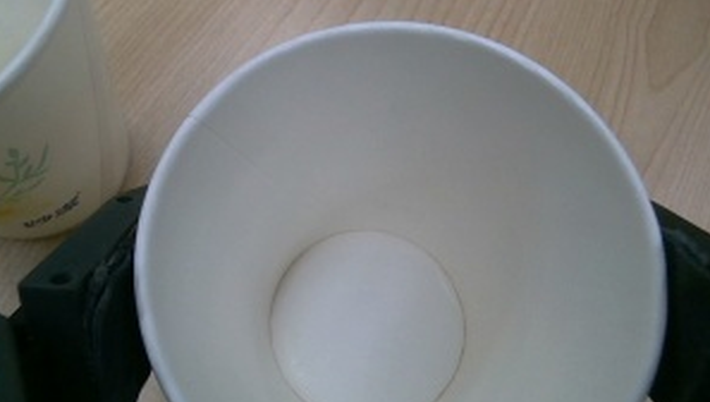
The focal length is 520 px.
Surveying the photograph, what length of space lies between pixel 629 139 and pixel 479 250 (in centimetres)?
10.5

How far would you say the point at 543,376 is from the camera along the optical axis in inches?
3.38

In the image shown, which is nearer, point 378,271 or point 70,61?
point 70,61

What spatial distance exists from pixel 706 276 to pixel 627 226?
0.012 metres

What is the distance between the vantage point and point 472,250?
0.116 m

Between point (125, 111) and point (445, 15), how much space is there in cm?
11.6

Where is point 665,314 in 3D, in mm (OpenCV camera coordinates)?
(43, 16, 74)

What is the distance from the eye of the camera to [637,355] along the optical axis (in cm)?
7.2

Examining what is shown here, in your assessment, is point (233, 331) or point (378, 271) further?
point (378, 271)

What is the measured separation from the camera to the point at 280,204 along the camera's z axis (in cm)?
10.7

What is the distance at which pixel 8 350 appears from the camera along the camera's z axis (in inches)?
2.31

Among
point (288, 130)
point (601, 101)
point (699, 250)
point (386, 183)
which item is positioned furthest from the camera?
point (601, 101)

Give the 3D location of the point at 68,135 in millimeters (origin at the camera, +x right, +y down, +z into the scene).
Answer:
(-55, -13, 97)

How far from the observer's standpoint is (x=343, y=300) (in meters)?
0.130

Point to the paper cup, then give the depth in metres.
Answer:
(400, 266), 0.134 metres

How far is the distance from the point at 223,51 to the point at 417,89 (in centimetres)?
9.7

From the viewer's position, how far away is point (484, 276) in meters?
0.113

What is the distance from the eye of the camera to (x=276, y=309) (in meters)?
0.126
